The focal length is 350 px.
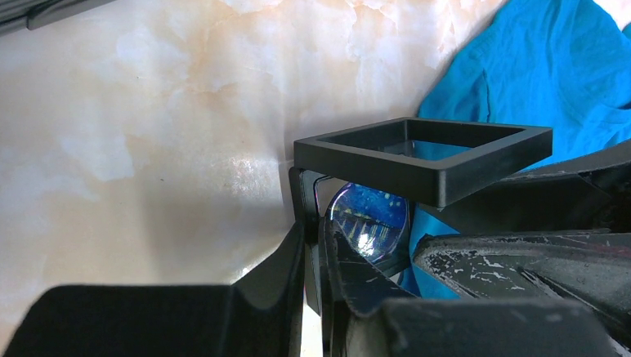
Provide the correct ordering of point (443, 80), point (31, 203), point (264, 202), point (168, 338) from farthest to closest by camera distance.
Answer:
point (443, 80) → point (264, 202) → point (31, 203) → point (168, 338)

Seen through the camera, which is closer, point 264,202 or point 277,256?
point 277,256

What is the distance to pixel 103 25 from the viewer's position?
104 millimetres

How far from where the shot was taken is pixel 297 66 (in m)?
0.14

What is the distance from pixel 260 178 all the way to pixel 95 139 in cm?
5.8

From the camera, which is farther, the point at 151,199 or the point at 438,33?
the point at 438,33

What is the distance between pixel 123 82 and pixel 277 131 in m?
0.06

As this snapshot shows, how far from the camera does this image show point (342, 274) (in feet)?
0.29

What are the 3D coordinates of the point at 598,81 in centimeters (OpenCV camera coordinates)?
(23.6, -8.1, 29.2)

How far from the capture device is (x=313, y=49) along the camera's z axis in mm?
148

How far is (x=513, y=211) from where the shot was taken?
156 mm

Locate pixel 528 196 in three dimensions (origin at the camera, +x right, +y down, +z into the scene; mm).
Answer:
(92, 8, 151)

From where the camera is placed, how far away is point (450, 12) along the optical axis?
0.20 meters

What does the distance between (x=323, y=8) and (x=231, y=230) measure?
0.10 meters

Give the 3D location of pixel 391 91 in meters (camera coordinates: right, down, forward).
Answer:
(0.038, -0.044, 0.178)

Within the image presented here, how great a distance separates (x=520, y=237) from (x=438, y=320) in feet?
0.30

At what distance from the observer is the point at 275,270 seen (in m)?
0.10

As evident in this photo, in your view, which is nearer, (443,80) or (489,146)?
(489,146)

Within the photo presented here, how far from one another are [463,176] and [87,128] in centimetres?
11.0

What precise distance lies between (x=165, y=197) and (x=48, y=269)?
0.04m

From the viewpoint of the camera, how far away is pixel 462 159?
9.6 centimetres

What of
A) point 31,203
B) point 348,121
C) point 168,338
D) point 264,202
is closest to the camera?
point 168,338

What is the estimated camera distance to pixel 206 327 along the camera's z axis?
0.138 ft
